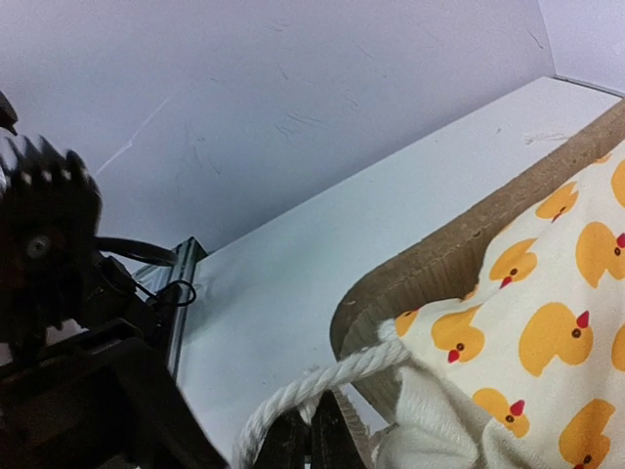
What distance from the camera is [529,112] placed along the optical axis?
1.299ft

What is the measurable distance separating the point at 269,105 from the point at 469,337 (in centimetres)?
45.0

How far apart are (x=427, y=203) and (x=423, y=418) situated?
32.7cm

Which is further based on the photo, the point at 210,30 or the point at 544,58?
the point at 544,58

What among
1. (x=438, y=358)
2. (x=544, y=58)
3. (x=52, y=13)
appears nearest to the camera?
(x=438, y=358)

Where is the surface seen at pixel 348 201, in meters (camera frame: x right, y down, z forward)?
(0.058, -0.046, 0.455)

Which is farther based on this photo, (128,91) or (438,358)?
(128,91)

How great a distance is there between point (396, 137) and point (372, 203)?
0.151m

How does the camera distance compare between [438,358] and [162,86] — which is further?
[162,86]

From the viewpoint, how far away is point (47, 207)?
66 millimetres

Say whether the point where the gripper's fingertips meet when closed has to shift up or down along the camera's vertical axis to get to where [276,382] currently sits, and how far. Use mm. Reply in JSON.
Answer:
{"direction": "down", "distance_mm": 80}

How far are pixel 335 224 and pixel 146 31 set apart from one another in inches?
15.00

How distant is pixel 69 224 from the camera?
0.246 ft

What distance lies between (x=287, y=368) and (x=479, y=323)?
24.7 cm

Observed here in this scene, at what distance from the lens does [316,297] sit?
0.342 meters

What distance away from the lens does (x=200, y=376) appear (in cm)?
32.9

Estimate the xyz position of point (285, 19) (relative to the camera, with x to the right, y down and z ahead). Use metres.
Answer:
(-0.028, -0.299, 0.399)

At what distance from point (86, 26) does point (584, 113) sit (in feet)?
2.343

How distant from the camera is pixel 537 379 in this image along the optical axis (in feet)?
0.180

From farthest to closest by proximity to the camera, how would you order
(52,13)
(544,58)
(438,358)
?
(544,58), (52,13), (438,358)

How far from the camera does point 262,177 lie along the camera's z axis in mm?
508

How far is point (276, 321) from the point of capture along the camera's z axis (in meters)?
0.342

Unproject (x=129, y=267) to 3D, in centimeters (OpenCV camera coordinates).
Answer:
(-32.2, 5.8, 55.6)

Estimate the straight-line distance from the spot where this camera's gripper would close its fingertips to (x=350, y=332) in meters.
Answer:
0.026

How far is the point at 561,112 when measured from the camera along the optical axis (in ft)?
1.168

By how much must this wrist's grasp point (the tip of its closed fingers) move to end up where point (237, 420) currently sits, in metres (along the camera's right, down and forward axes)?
(-0.061, 0.112, 0.169)

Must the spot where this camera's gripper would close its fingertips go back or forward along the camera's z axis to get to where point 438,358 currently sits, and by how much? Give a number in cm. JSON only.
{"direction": "back", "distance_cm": 2.4}
